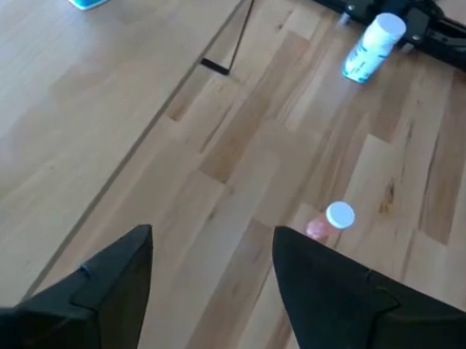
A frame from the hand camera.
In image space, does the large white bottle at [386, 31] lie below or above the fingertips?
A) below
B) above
B

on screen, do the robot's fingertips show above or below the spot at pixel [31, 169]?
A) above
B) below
B

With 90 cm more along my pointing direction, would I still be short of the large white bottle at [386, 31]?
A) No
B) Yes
A

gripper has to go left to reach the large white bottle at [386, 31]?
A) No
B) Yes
A

